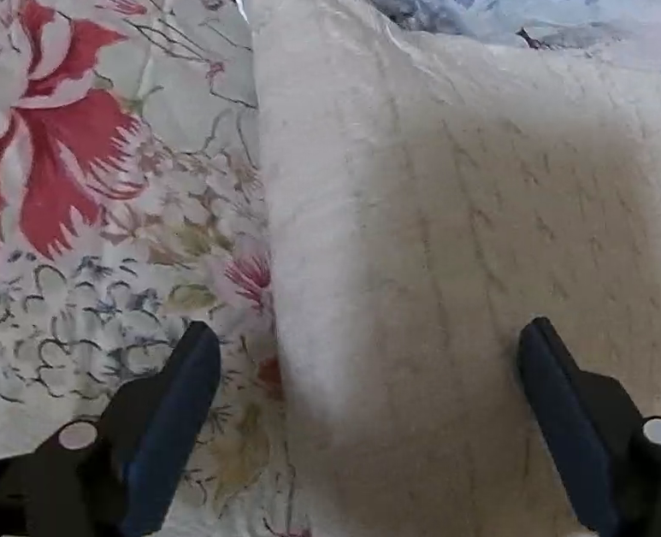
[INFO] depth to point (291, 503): 13.4 centimetres
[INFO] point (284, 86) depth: 15.3 centimetres
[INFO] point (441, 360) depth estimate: 12.7 centimetres
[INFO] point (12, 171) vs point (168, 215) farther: point (168, 215)
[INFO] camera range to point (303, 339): 13.0 centimetres
